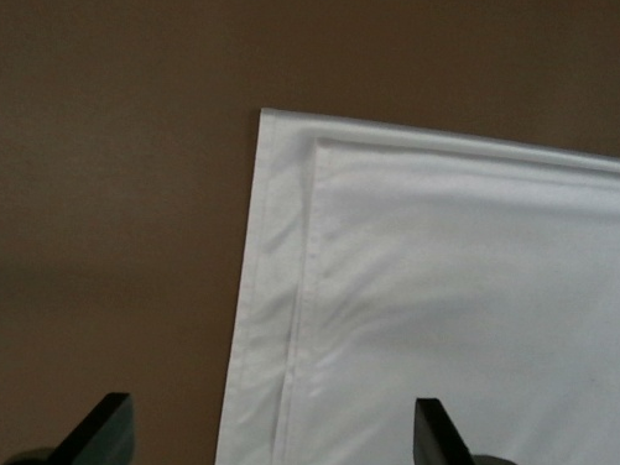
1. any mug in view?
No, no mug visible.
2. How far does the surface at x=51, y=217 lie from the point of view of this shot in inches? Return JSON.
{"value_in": 13.1}
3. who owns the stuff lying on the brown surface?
Can't tell who owns it from a photo.
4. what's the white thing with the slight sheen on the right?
It's a folded piece of cloth.
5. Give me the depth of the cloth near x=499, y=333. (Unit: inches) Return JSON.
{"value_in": 14.5}
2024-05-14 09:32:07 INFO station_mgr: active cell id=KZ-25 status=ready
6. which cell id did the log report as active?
KZ-25
